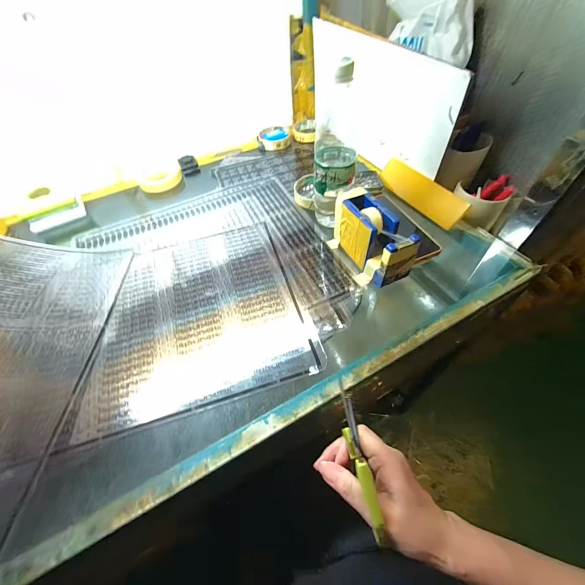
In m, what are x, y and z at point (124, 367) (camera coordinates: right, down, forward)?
(-0.209, 0.094, 0.341)

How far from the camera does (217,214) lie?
1.730ft

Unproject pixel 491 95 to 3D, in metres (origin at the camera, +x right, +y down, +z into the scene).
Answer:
(0.342, -0.338, 0.470)

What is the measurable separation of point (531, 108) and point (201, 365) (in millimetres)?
609

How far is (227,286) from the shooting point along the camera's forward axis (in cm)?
41.3

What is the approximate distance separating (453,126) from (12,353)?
0.685 meters

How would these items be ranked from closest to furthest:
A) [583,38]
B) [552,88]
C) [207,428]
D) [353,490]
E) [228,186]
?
1. [353,490]
2. [207,428]
3. [583,38]
4. [552,88]
5. [228,186]

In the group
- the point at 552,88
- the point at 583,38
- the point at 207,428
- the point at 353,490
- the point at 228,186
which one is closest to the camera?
the point at 353,490

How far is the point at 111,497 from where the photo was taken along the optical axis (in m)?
0.264

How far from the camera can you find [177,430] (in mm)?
295

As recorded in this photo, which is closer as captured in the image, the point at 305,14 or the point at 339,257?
the point at 339,257

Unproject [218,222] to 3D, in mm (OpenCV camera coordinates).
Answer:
(-138, -131, 509)

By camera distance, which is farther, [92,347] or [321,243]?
[321,243]

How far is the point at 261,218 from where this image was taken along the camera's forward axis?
1.673 ft

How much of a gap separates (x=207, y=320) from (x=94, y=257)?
262 millimetres

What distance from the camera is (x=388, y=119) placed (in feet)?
1.719

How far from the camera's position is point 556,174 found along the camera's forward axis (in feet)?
1.140

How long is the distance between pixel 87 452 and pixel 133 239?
1.142 ft

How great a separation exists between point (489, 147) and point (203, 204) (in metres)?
0.542

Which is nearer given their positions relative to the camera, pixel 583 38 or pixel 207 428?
pixel 207 428

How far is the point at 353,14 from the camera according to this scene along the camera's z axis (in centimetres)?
69.8

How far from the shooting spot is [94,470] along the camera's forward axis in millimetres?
277

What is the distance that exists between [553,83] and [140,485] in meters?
0.713
